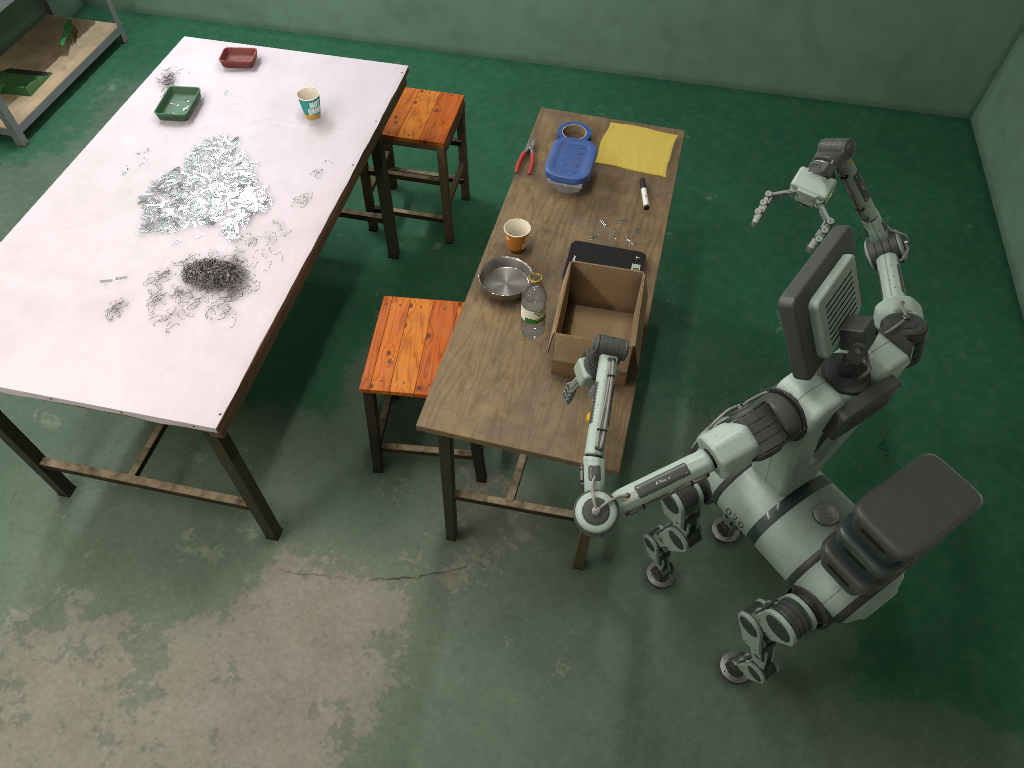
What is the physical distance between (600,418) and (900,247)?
91.2 centimetres

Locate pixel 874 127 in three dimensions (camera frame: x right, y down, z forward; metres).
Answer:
(1.863, -1.318, 3.787)

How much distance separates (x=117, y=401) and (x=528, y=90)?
2872 mm

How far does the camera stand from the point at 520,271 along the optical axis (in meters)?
2.076

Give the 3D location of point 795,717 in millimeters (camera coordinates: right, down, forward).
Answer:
(813, 957, 2114)

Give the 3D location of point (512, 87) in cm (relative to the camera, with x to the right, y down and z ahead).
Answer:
(0.3, -159.0, 395.3)

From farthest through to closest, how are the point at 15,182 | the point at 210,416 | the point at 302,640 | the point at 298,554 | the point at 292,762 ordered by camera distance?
1. the point at 15,182
2. the point at 298,554
3. the point at 302,640
4. the point at 292,762
5. the point at 210,416

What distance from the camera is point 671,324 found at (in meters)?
2.983

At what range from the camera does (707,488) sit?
1.865 meters

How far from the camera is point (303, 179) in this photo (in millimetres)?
2311

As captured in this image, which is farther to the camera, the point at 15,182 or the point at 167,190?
the point at 15,182

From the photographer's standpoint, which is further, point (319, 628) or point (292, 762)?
point (319, 628)

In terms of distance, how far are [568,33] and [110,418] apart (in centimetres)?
293.2

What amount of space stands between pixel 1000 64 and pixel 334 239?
10.887 ft

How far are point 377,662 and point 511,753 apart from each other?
0.467 metres

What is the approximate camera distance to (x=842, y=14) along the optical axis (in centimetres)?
356.6

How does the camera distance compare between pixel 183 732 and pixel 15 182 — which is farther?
pixel 15 182

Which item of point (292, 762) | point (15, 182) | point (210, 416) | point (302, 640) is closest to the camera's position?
point (210, 416)

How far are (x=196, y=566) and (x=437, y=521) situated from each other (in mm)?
777

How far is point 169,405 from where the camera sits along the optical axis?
180.3 cm

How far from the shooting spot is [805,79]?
3.855m

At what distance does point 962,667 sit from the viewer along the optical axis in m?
2.203

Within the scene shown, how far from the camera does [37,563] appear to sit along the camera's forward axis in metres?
2.353
